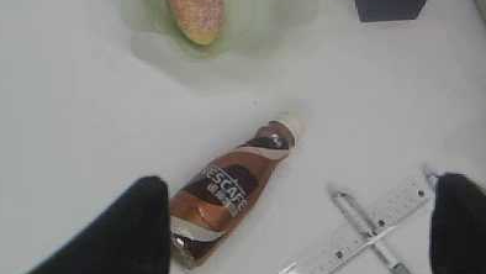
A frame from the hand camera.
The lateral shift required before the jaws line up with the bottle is 69 mm to the left.
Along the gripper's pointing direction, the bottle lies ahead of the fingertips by 326 mm.
